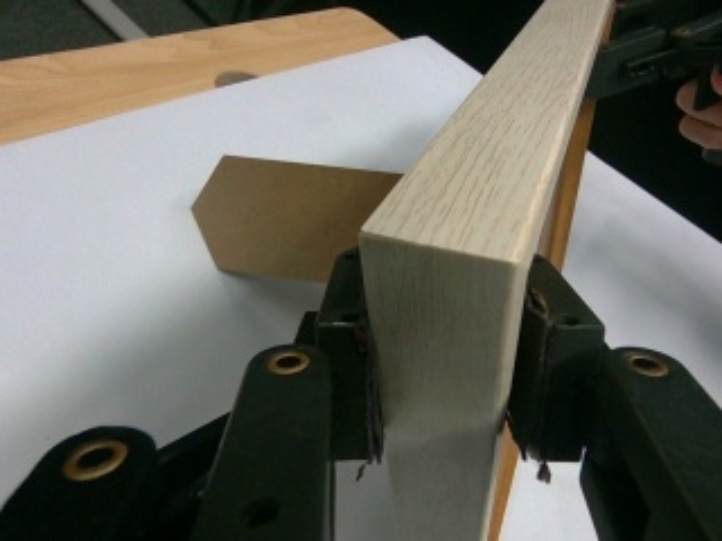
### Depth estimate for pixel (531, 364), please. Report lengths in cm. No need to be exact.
The depth is 8 cm.

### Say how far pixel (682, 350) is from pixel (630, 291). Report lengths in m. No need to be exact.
Approximately 0.06 m.

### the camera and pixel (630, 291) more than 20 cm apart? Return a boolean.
True

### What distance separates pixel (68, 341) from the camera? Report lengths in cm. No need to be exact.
It's about 22 cm away.

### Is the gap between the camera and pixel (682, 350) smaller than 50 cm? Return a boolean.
True

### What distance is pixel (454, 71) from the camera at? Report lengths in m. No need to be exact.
0.53 m, roughly.

